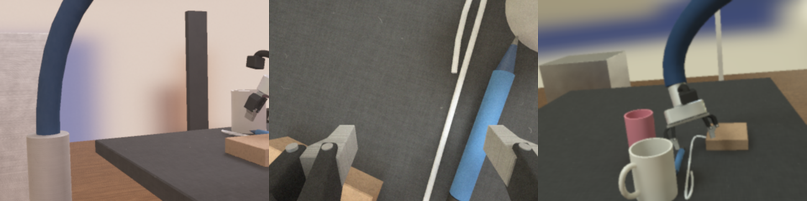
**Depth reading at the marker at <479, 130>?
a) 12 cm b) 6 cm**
a

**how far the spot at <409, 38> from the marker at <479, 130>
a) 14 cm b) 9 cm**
b

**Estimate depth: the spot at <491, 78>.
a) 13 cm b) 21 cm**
a

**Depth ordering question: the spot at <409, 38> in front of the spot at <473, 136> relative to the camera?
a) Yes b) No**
b

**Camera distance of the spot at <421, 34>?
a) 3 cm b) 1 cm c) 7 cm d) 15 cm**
d

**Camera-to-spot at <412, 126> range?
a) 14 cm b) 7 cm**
a

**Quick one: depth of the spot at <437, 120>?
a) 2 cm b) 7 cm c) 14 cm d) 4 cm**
c

